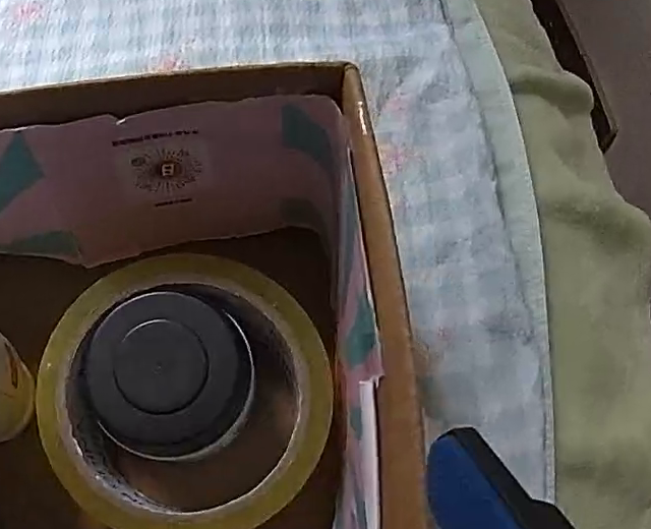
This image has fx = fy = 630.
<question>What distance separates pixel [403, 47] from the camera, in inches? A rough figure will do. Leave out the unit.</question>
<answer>11</answer>
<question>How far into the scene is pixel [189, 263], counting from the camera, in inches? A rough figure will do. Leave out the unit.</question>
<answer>8</answer>
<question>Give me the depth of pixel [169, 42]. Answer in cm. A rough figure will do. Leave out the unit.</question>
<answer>29</answer>
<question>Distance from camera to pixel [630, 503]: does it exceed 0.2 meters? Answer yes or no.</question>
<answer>Yes.</answer>
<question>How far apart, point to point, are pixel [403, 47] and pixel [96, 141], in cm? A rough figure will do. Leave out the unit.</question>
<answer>17</answer>
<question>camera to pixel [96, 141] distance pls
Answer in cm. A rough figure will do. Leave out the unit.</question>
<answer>18</answer>
